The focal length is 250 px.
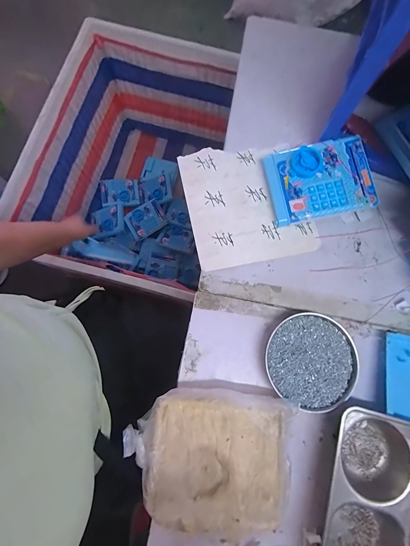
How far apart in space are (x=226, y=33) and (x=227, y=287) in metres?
1.902

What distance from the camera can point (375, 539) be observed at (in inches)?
13.24

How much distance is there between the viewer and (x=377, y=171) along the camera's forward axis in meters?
0.445

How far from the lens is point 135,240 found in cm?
104.6

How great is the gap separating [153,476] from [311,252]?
0.397 m

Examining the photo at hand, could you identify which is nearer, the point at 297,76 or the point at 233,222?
the point at 233,222

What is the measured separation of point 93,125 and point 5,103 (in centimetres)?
71.3

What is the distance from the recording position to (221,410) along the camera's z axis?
339 millimetres

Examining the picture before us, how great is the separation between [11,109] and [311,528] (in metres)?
1.935

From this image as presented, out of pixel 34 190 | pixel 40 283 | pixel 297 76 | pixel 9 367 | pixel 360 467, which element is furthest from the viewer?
pixel 34 190

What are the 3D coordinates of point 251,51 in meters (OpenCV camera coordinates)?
(0.091, -0.435, 0.483)

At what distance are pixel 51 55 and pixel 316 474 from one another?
191.4cm

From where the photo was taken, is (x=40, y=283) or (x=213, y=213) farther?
(x=40, y=283)

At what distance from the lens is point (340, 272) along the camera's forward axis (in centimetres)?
41.0

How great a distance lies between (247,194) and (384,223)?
0.246m

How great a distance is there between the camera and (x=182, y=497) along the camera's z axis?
1.053 feet

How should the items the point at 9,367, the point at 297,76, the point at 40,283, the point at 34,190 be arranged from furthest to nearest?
1. the point at 34,190
2. the point at 40,283
3. the point at 297,76
4. the point at 9,367

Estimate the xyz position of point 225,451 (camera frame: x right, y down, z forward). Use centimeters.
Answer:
(2.8, 23.9, 33.1)

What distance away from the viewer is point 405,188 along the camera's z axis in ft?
1.442

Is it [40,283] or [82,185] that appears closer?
[40,283]

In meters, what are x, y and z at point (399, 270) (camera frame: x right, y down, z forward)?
(0.326, -0.004, 0.414)

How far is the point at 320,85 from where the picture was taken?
49.3 centimetres

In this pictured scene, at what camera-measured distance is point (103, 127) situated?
1062mm
